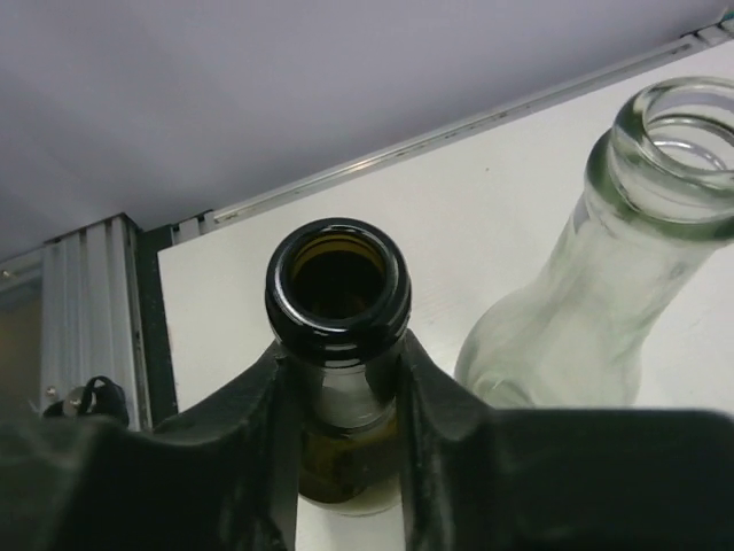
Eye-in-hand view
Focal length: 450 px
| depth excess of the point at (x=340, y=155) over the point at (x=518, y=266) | 11.7 centimetres. |
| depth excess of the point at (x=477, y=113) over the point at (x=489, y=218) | 9.0 centimetres. |
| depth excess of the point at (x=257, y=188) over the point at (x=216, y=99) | 10.4 centimetres. |
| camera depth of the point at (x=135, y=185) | 45.8 centimetres. |
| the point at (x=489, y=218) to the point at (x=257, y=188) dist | 25.9 centimetres. |
